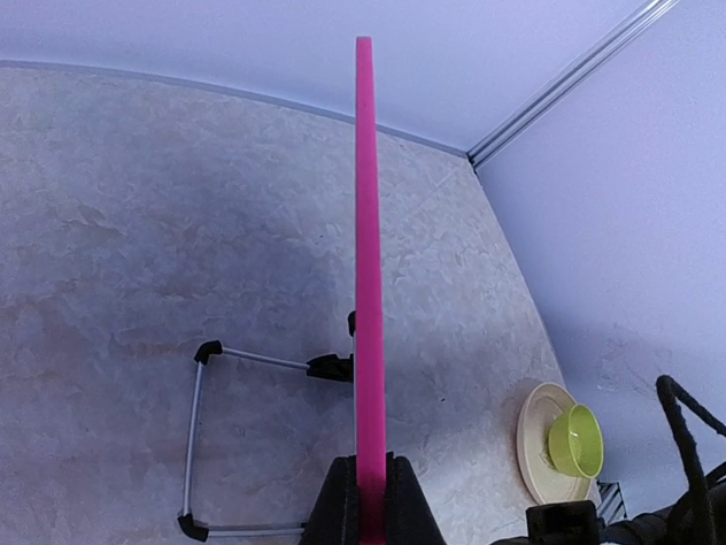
Q1. From where the camera sits, does the spot at pixel (153, 38) lie nearer than the spot at pixel (228, 315)? Answer yes or no.
A1. No.

Q2. How far away from the viewer does the spot at pixel (349, 24) sit? (Unit: centimetres)
A2. 47.5 centimetres.

Q3. how far is the spot at pixel (402, 182) from the spot at pixel (228, 315) in real life
(Unit: centimetres)
A3. 36.1 centimetres.

Q4. Which one is farther, camera-wise: the spot at pixel (218, 442) or the spot at pixel (402, 182)?
A4. The spot at pixel (402, 182).

Q5. Where along the depth axis is the spot at pixel (233, 392), counting from the camera? (Unit: centimetres)
A5. 31.3 centimetres.

Q6. What is the distance between the camera and the spot at pixel (526, 246)? (Unit: centimetres)
A6. 77.0 centimetres.

